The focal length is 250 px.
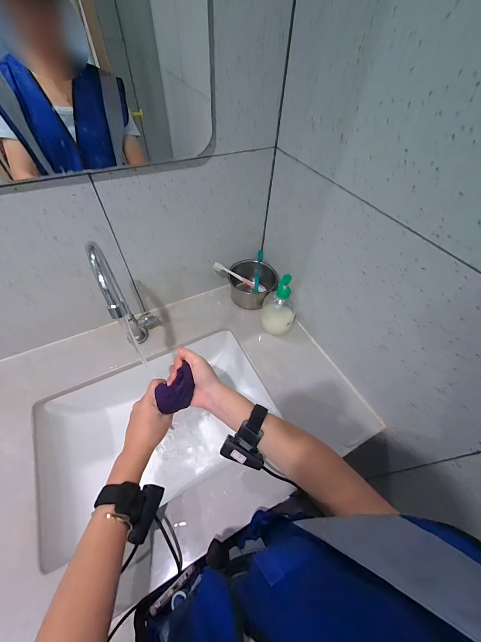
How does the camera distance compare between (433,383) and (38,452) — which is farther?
(38,452)

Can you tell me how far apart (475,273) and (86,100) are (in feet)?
3.587

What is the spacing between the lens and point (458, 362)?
0.350 m

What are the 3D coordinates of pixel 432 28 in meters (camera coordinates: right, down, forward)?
(0.195, -0.298, 0.250)

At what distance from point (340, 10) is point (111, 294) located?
0.479 m

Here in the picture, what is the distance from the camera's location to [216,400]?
402mm

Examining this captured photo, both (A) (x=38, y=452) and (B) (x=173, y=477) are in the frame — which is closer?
(A) (x=38, y=452)

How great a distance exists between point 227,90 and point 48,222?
37.4 centimetres

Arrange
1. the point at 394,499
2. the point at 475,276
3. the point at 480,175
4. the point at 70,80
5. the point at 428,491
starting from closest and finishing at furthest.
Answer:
1. the point at 480,175
2. the point at 475,276
3. the point at 428,491
4. the point at 394,499
5. the point at 70,80

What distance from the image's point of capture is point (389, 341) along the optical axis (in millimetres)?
442

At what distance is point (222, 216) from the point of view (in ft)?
1.916

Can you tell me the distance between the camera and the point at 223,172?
504 mm

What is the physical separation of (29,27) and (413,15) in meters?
0.909

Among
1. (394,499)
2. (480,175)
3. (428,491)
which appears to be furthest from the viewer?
(394,499)

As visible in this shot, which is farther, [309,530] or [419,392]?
[419,392]

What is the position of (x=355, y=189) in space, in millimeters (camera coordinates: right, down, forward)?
(184, -209, 393)

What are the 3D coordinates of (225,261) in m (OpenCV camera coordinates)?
(-0.041, -0.164, 0.684)

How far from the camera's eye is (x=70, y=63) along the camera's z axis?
2.331 ft

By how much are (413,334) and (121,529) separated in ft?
1.640

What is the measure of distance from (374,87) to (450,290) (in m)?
0.281

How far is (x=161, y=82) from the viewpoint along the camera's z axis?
100.2 cm

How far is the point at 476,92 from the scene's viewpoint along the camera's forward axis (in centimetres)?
24.0

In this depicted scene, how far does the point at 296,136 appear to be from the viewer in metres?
0.460
